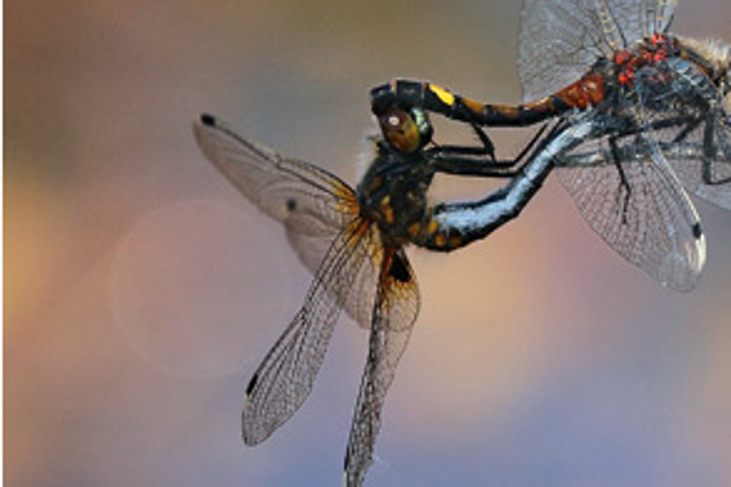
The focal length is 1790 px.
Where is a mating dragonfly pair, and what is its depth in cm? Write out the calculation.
Pixel: (585, 136)
Edges: (245, 405), (674, 11)
Size in pixels = sqrt((674 - 245)^2 + (405 - 11)^2) = 582 px
Real size ≈ 5.0 cm
Distance from the camera = focal length * real size / size in pixels = 1790 * 5.0 / 582 = 15.4 cm
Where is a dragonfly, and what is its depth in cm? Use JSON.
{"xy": [632, 73], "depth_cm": 15.7}
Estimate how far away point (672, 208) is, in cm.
15.2
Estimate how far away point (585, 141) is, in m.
0.15
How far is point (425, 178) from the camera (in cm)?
13.9
